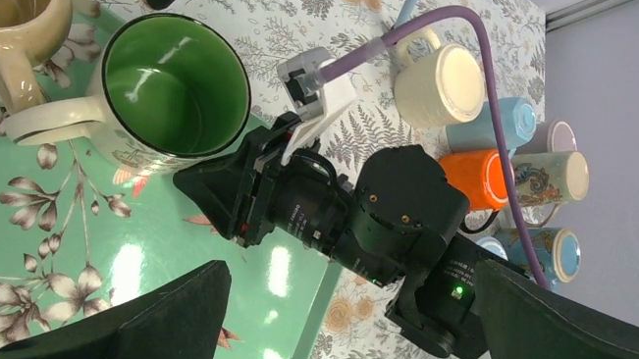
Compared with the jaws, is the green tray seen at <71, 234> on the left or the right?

left

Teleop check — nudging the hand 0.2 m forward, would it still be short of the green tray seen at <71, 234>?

no

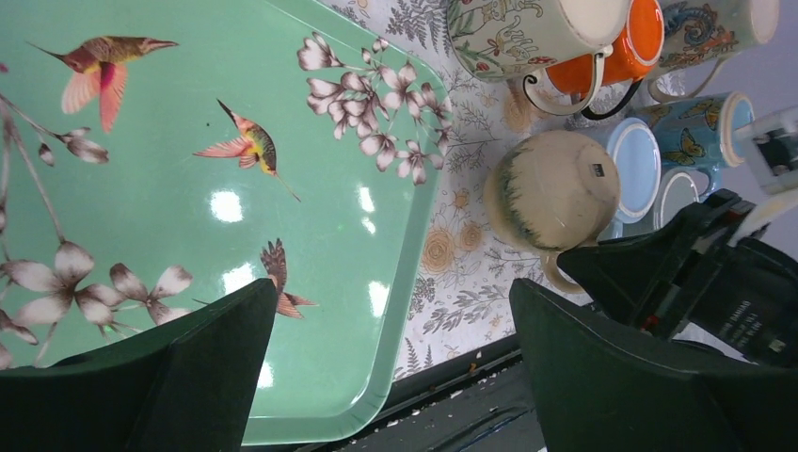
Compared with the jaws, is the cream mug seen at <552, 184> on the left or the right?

right

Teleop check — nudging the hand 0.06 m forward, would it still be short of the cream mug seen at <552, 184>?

yes

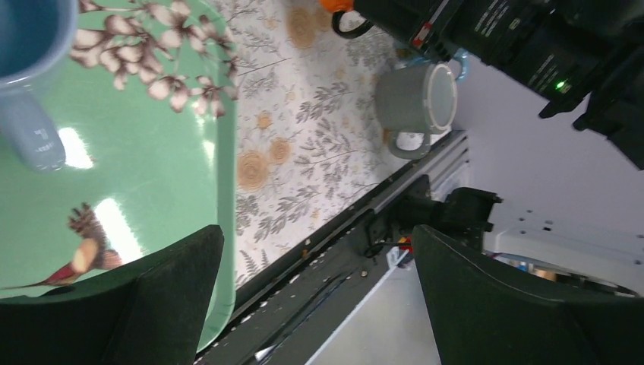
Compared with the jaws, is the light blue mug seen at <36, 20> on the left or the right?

left

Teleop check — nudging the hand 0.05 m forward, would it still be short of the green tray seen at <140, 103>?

yes

